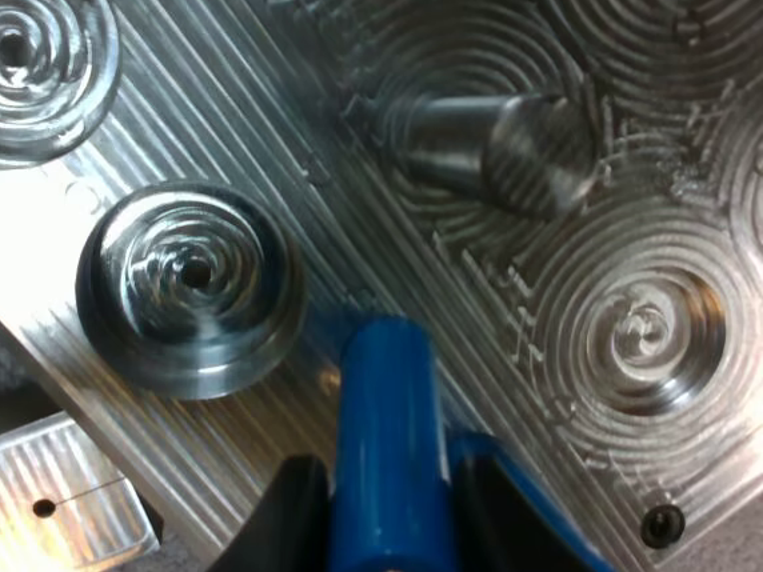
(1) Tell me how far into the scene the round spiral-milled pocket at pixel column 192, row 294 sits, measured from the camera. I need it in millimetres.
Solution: about 152 mm
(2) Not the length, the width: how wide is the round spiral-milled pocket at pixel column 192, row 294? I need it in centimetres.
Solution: about 4.0 cm
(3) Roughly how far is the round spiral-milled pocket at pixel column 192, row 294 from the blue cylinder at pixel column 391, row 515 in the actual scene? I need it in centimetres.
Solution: about 7.0 cm
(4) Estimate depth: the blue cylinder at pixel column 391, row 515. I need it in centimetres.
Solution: about 9.7 cm
